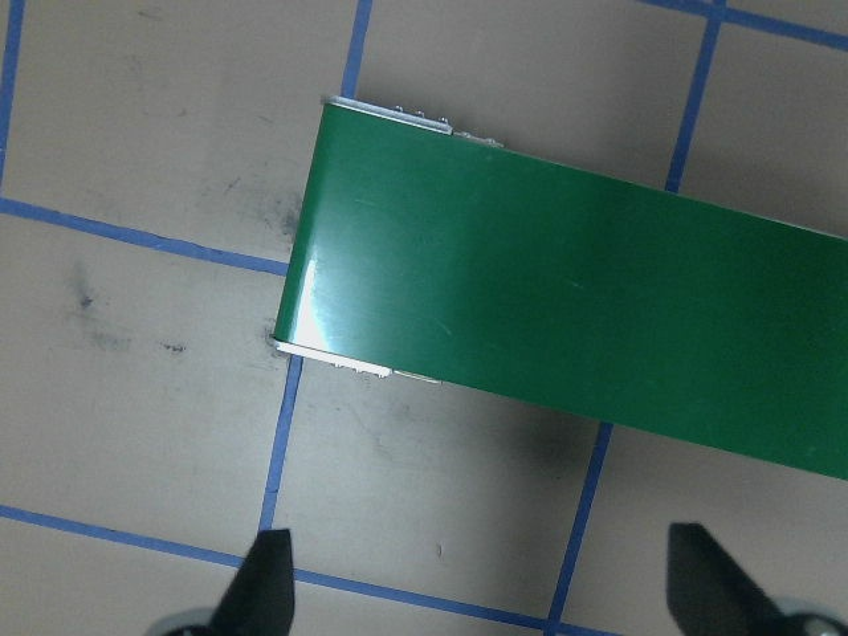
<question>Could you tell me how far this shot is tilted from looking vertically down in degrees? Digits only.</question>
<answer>8</answer>
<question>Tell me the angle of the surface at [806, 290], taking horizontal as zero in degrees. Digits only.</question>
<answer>2</answer>
